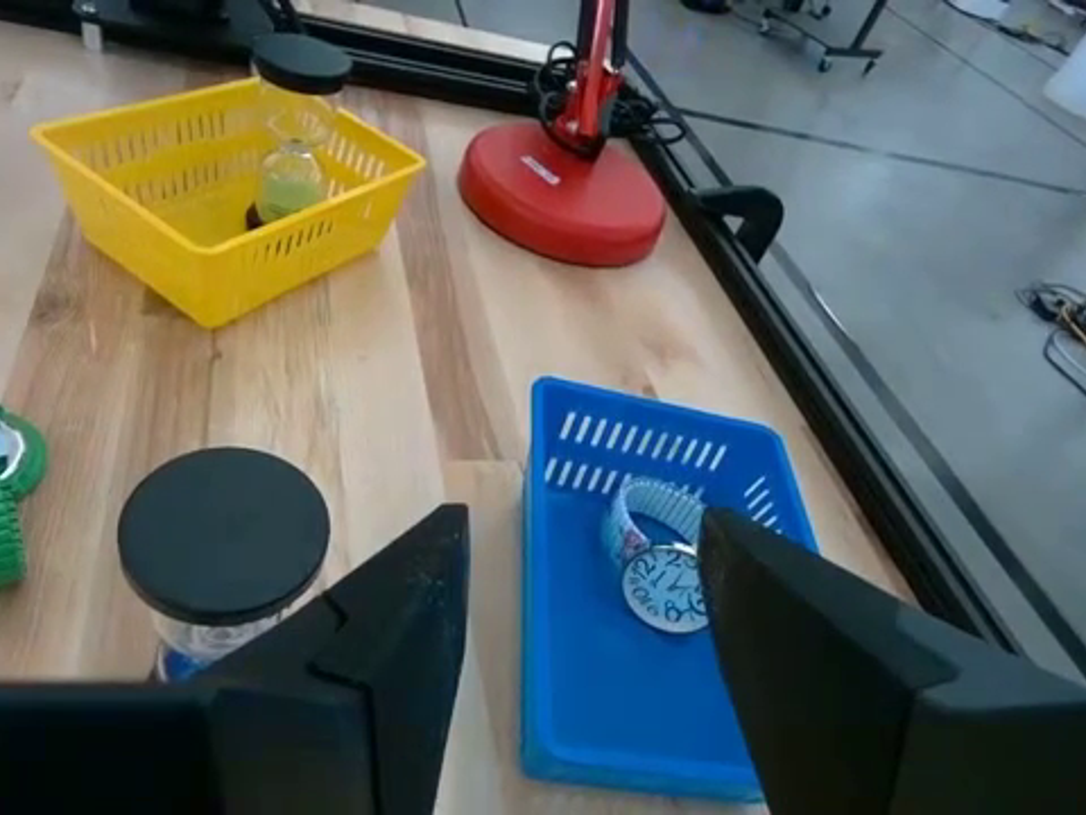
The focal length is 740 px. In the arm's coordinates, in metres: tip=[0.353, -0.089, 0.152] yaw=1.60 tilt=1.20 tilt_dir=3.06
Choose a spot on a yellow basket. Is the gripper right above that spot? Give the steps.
Yellow basket: pixel (132, 238)
Spot straight below the gripper: below the picture
Error right in the picture ~ -0.154 m
Error up in the picture ~ 0.226 m
Picture right, in the arm's axes = (cos(yaw), sin(yaw)) = (cos(1.60), sin(1.60)) = (-0.029, 1.000)
Picture up, in the arm's axes = (-sin(yaw), cos(yaw)) = (-1.000, -0.029)
Move = error right * picture right + error up * picture up = -0.154 * (-0.029, 1.000) + 0.226 * (-1.000, -0.029) = (-0.222, -0.161) m
Goal = tip + move = (0.353, -0.089) + (-0.222, -0.161) = (0.131, -0.250) m
Length of the move = sqrt((-0.222)**2 + (-0.161)**2) = 0.274 m
Lined up (within 0.02 m)? 0.274 >= 0.02, so no
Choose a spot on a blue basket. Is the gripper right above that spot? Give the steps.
Blue basket: pixel (664, 657)
Spot straight below the gripper: below the picture
Error right in the picture ~ 0.096 m
Error up in the picture ~ 0.080 m
Picture right, in the arm's axes = (cos(yaw), sin(yaw)) = (cos(1.60), sin(1.60)) = (-0.029, 1.000)
Picture up, in the arm's axes = (-sin(yaw), cos(yaw)) = (-1.000, -0.029)
Move = error right * picture right + error up * picture up = 0.096 * (-0.029, 1.000) + 0.080 * (-1.000, -0.029) = (-0.083, 0.094) m
Goal = tip + move = (0.353, -0.089) + (-0.083, 0.094) = (0.270, 0.005) m
Length of the move = sqrt((-0.083)**2 + 0.094**2) = 0.125 m
Lined up (within 0.02 m)? 0.125 >= 0.02, so no
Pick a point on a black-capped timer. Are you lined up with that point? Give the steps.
Black-capped timer: pixel (222, 544)
Spot straight below the gripper: below the picture
Error right in the picture ~ -0.061 m
Error up in the picture ~ 0.034 m
Picture right, in the arm's axes = (cos(yaw), sin(yaw)) = (cos(1.60), sin(1.60)) = (-0.029, 1.000)
Picture up, in the arm's axes = (-sin(yaw), cos(yaw)) = (-1.000, -0.029)
Move = error right * picture right + error up * picture up = -0.061 * (-0.029, 1.000) + 0.034 * (-1.000, -0.029) = (-0.032, -0.062) m
Goal = tip + move = (0.353, -0.089) + (-0.032, -0.062) = (0.321, -0.151) m
Length of the move = sqrt((-0.032)**2 + (-0.062)**2) = 0.070 m
Lined up (within 0.02 m)? 0.070 >= 0.02, so no
